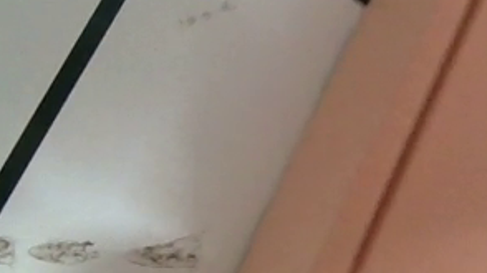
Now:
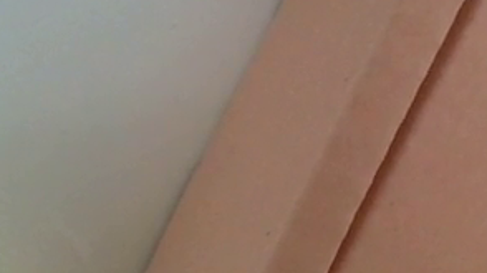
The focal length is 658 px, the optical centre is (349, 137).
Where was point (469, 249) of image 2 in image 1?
out of view
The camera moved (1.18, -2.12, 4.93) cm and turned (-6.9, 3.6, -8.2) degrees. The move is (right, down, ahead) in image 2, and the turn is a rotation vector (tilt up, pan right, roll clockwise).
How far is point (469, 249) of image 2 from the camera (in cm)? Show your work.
Match in image 1: out of view, so can't triangulate
Estimated depth: about 7.6 cm
